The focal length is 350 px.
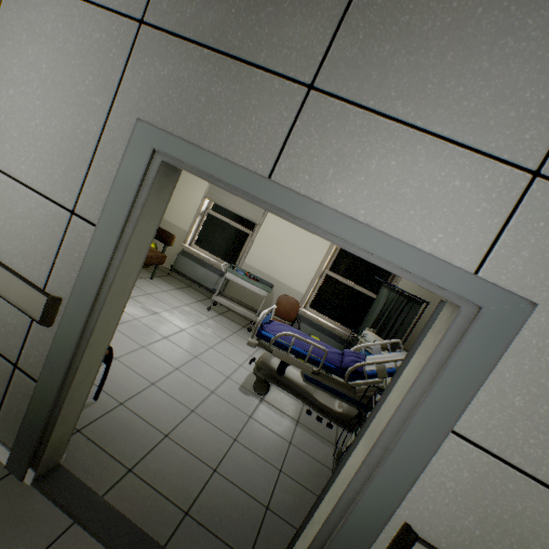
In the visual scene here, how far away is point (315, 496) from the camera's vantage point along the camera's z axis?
10.2ft

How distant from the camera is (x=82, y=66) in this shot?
1.74 m

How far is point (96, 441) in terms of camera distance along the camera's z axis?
2.47 meters

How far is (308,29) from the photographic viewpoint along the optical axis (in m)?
1.49

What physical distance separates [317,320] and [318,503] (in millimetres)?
4650

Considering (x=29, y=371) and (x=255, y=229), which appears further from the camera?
(x=255, y=229)

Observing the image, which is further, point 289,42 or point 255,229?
point 255,229

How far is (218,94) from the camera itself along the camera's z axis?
1590mm

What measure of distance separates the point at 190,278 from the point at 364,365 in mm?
4217

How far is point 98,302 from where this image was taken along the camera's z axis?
178 centimetres

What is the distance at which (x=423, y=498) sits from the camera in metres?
1.48

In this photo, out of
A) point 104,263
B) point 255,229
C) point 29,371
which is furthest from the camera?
point 255,229

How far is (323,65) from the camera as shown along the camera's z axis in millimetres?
1483

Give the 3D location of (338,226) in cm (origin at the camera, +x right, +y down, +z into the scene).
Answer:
(26, -20, 147)

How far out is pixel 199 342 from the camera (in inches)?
192

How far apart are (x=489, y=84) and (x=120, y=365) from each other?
3.59 m

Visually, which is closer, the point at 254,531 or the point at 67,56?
the point at 67,56

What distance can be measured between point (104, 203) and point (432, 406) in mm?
1799

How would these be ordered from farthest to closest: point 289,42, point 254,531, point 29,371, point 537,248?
point 254,531
point 29,371
point 289,42
point 537,248

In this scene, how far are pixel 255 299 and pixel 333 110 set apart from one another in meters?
5.50

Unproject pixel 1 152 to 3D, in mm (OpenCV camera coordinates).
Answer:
(-1569, -697, 1895)

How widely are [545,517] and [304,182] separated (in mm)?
1618

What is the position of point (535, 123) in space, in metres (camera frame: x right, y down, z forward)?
(0.94, -0.54, 1.33)
